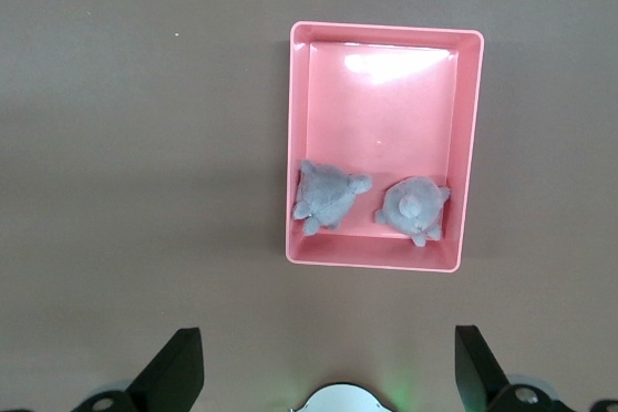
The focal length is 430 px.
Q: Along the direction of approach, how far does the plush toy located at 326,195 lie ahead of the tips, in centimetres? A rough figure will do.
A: 44 centimetres
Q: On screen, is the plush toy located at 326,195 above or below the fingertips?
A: above
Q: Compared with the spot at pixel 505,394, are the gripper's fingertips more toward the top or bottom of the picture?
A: top
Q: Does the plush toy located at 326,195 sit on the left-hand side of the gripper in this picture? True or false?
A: true
